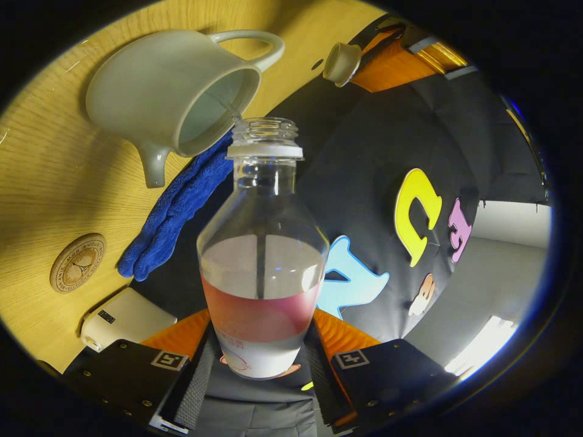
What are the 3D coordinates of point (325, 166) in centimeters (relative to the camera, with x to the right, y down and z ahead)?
(8.6, -14.3, 45.4)

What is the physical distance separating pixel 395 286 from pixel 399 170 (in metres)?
0.459

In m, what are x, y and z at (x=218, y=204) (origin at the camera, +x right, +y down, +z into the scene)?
(-0.156, -0.036, 0.396)

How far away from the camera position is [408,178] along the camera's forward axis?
1.766 ft

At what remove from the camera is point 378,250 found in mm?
530

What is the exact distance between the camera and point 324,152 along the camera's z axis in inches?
17.87

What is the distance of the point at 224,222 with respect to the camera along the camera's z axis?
0.245 ft

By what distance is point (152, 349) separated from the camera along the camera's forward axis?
0.052 metres

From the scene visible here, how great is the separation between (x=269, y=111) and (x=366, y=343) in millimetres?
516

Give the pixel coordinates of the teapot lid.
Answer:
(342,62)

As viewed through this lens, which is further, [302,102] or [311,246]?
[302,102]

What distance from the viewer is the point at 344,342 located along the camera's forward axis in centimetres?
8.2

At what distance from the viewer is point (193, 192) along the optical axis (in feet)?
0.933

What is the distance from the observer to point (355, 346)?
77 mm

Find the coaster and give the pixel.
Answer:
(78, 262)

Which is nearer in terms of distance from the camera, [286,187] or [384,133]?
[286,187]

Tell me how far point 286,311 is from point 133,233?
287 millimetres

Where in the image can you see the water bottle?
(263, 261)

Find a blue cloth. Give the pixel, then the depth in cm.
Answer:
(177,207), 26.4 cm

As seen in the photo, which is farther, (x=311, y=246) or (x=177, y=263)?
(x=177, y=263)

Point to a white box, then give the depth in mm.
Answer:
(124, 318), 192 mm

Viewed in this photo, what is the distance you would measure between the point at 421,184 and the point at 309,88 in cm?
50.9
